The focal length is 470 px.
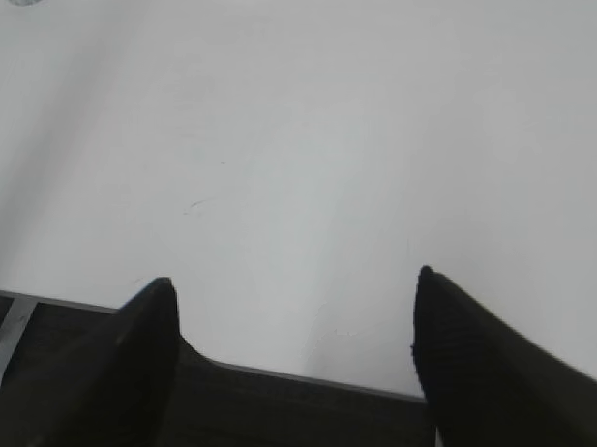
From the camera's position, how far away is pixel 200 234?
1.257ft

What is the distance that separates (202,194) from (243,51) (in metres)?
0.173

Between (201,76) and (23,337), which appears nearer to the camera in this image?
(201,76)

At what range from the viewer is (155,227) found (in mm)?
390

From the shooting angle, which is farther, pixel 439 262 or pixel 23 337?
pixel 23 337

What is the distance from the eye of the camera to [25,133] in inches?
17.84

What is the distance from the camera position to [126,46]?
501mm

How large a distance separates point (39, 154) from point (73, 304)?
0.157 meters

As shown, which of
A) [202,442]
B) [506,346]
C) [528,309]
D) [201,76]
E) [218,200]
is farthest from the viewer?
[202,442]

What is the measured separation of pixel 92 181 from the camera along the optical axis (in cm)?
41.9

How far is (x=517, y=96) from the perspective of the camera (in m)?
0.419

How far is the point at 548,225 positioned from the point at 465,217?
0.059 m

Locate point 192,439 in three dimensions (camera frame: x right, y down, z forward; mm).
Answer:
(-225, 457, 1031)

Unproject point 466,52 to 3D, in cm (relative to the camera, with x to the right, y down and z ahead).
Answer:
(16.1, -16.4, 45.1)

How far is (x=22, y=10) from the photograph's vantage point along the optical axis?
1.794ft

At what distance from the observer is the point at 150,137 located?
1.433 feet

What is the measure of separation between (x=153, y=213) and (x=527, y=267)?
293mm

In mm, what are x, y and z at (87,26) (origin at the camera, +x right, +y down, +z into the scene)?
(-233, -218, 522)

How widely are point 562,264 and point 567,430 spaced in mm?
315

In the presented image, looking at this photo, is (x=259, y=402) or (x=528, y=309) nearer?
(x=528, y=309)

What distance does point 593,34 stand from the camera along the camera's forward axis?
44.6cm

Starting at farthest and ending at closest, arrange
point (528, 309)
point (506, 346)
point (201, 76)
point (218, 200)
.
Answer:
point (201, 76), point (218, 200), point (528, 309), point (506, 346)

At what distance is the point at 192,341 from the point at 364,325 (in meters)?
0.122
